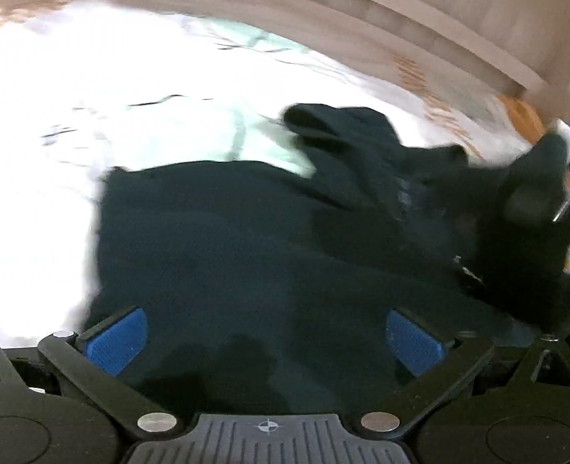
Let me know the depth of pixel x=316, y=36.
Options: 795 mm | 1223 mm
795 mm
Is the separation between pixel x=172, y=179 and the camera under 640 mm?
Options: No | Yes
Yes
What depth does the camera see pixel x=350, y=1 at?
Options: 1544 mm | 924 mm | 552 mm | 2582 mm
924 mm
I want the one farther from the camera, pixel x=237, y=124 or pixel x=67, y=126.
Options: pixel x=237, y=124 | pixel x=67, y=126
pixel x=237, y=124
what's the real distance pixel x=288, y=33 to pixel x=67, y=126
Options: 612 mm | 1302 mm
612 mm
